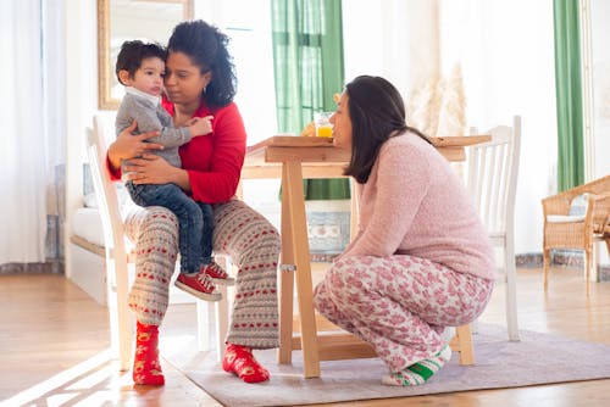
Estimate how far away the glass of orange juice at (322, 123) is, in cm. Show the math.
Endpoints: (323, 112), (323, 137)
Physical span ~ 8.8 cm
Apparent span = 137 - 112 = 25 px
Focal length ~ 810 px
Distance = focal length * physical span / apparent span = 810 * 8.8 / 25 = 285.1 cm
